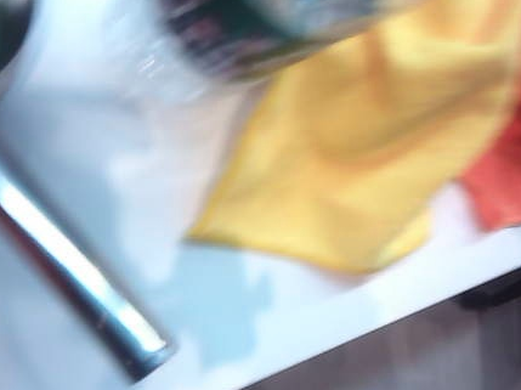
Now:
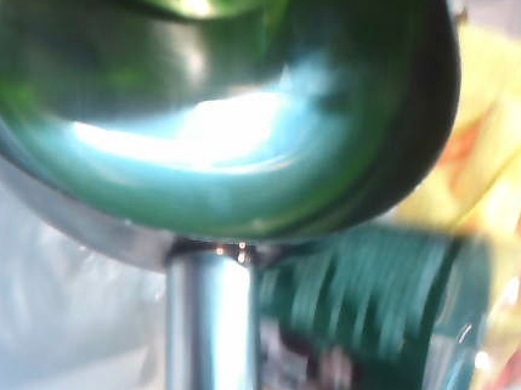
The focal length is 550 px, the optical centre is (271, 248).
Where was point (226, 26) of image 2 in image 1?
out of view
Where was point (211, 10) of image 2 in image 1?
out of view
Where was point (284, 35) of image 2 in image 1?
out of view
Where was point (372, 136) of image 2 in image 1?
out of view
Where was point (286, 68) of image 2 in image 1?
out of view
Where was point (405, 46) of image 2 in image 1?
out of view
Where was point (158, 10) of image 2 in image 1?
out of view
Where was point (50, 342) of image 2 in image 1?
[82, 102]
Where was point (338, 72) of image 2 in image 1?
out of view
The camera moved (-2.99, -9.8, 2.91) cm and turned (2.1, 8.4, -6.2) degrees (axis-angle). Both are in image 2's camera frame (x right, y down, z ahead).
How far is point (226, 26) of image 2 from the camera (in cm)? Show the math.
Match in image 1: out of view, so can't triangulate
Estimated depth ≈ 15.2 cm
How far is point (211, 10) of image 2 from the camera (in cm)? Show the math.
Match in image 1: out of view, so can't triangulate
Estimated depth ≈ 15.1 cm
